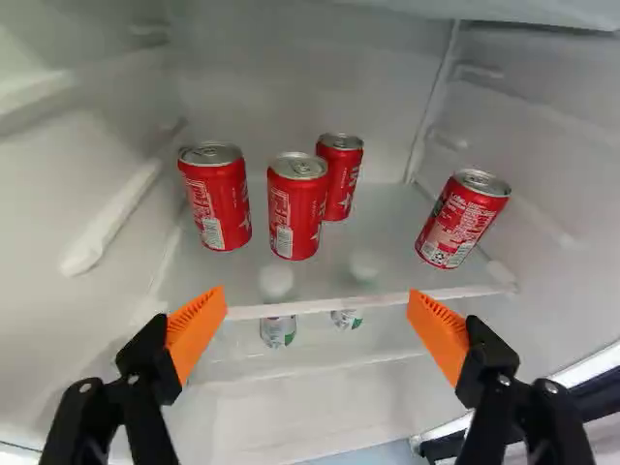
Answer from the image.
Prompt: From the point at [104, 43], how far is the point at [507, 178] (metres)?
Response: 0.395

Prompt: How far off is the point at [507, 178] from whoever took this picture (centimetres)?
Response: 26.8

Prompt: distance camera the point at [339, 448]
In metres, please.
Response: 0.440

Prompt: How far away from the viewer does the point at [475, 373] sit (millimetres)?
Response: 108

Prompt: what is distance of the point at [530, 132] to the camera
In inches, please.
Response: 9.4

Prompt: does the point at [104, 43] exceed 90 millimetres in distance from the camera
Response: yes

